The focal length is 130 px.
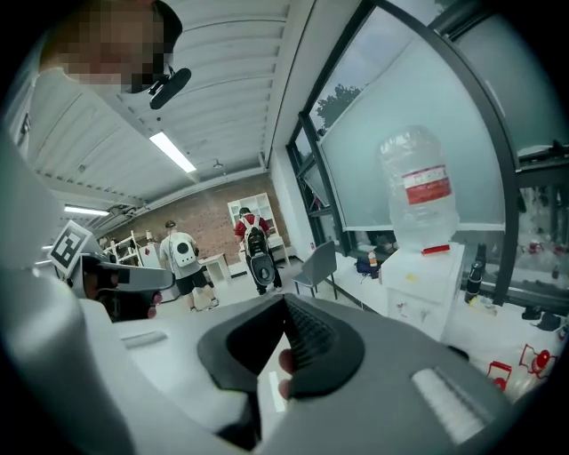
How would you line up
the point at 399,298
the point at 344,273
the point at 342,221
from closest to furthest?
the point at 399,298, the point at 344,273, the point at 342,221

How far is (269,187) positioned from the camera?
3637 mm

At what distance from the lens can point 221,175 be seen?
3355 millimetres

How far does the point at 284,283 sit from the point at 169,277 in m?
2.532

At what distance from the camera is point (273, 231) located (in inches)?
141.39

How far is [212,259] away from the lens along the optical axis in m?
2.955

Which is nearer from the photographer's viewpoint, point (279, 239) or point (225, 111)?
point (225, 111)

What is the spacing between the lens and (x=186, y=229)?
126.11 inches

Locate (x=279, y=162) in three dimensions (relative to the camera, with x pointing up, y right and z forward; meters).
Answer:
(1.352, -0.077, 2.625)

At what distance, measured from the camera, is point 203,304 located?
2.121m

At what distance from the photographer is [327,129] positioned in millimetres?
1436

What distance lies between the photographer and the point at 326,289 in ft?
5.991

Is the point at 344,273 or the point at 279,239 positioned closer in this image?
the point at 344,273

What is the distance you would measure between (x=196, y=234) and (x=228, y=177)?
176.7cm

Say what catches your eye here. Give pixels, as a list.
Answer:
- white tabletop (498,338)

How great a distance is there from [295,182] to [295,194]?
0.247m

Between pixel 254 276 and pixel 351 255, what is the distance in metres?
1.443

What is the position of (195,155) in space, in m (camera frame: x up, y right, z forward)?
(1.462, -1.807, 2.270)
